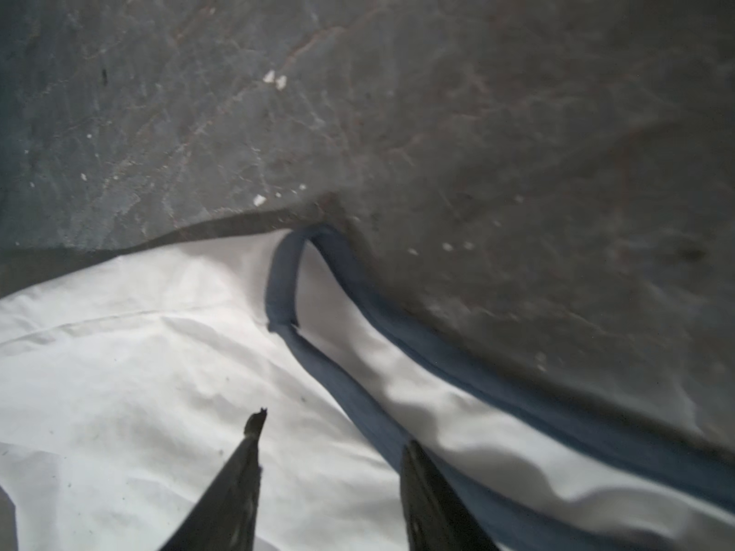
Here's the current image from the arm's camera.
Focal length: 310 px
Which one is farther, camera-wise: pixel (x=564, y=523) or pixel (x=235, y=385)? pixel (x=235, y=385)
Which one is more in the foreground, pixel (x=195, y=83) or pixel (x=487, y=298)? pixel (x=487, y=298)
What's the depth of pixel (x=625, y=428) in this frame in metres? 0.12 m
